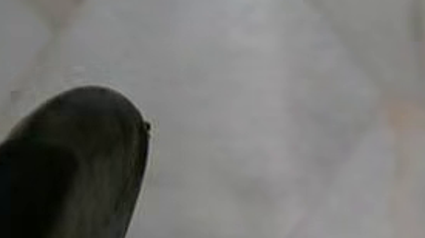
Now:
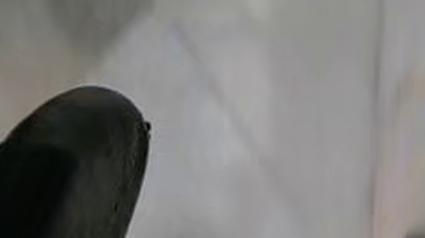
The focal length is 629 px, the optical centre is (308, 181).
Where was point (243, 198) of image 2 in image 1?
[293, 37]
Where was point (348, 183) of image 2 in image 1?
[394, 10]
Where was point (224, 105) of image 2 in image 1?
out of view
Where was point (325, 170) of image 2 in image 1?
[370, 1]
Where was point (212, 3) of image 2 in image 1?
out of view
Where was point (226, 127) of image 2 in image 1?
out of view
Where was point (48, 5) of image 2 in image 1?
out of view
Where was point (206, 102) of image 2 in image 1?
out of view
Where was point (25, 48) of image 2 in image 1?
out of view
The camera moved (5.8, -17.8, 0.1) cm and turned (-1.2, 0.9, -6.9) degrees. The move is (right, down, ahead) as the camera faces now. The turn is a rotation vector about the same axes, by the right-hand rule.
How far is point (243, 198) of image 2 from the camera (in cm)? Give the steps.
Match in image 1: (293, 37)
Lens distortion: small
Corrected for the turn = (293, 37) rotated by (1.2, -0.9, 6.9) degrees = (301, 22)
Shift in y = 22 - 198 = -176 px
Pixels from centre = 22 - 181 = -159 px
Depth = (focal length * move down - pixels from centre * move ahead) / shift = (629 * (-17.8) - (-159) * 0.1) / (-176) = (-11196.2 - (-15.9)) / (-176) = -11180.3 / (-176) = 63.5 cm
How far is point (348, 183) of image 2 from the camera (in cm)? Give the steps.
Match in image 1: (394, 10)
Lens distortion: small
Corrected for the turn = (394, 10) rotated by (1.2, -0.9, 6.9) degrees = (405, 7)
Shift in y = 7 - 183 = -176 px
Pixels from centre = 7 - 181 = -174 px
Depth = (focal length * move down - pixels from centre * move ahead) / shift = (629 * (-17.8) - (-174) * 0.1) / (-176) = (-11196.2 - (-17.4)) / (-176) = -11178.8 / (-176) = 63.5 cm
